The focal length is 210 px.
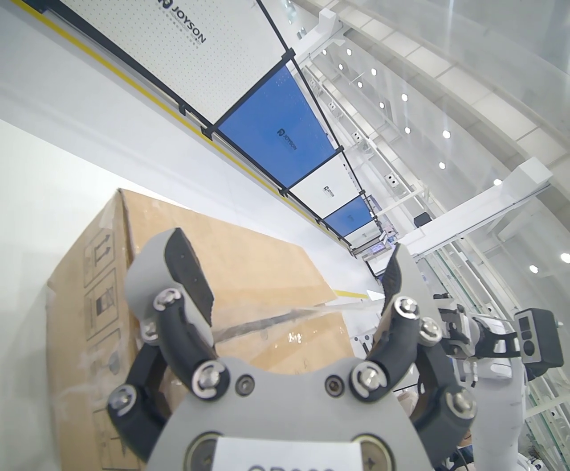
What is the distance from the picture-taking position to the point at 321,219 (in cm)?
429.3

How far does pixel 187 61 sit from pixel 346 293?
356.1 centimetres

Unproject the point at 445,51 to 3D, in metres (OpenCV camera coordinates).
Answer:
(3.355, -4.002, 4.243)

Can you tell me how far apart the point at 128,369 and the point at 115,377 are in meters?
0.016

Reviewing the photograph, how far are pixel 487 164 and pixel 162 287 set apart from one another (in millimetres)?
6537

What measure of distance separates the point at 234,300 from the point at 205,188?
174.5cm

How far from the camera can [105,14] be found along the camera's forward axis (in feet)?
4.277

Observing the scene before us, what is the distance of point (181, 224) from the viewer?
0.180m

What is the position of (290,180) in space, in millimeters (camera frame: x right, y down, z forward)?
(-14, -829, 3240)

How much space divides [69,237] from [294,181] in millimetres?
3169

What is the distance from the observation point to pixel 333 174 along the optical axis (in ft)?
11.157

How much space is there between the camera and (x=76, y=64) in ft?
3.970

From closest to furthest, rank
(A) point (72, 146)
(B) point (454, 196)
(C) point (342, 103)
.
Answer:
(A) point (72, 146) < (B) point (454, 196) < (C) point (342, 103)

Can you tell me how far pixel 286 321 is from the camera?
0.220m

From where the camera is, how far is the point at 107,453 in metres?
0.101

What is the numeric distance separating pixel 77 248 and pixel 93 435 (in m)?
0.136

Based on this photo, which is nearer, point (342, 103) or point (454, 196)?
point (454, 196)

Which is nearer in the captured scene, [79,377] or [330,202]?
[79,377]

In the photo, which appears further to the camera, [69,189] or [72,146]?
[72,146]

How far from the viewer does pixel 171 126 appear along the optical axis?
178.0cm

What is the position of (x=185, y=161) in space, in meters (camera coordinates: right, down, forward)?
(-0.859, -0.604, 1.704)

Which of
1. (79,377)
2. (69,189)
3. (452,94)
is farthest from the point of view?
(452,94)

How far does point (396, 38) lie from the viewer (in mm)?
4886
